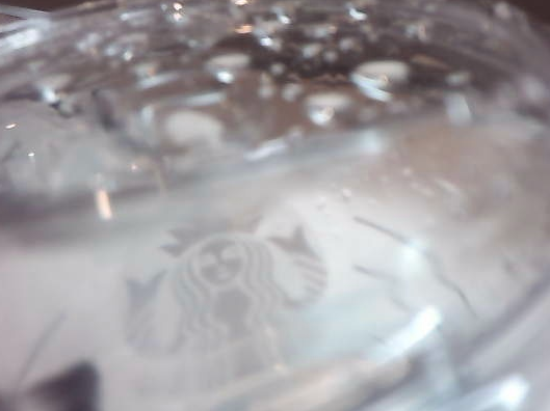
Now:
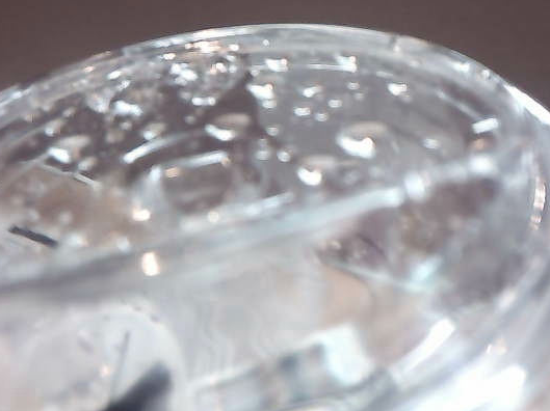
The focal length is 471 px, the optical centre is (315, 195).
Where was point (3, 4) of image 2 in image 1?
out of view
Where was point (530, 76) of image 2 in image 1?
out of view
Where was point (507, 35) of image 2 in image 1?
out of view
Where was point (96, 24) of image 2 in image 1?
out of view
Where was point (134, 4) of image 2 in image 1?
out of view
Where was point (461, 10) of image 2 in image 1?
out of view
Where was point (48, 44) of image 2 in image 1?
out of view
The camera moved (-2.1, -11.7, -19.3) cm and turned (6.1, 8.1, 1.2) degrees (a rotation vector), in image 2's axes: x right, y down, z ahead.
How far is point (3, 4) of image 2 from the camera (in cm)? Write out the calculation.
Match in image 1: out of view, so can't triangulate
Depth ≈ 60.0 cm
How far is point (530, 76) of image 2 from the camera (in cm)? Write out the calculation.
Match in image 1: out of view, so can't triangulate
Depth ≈ 33.0 cm
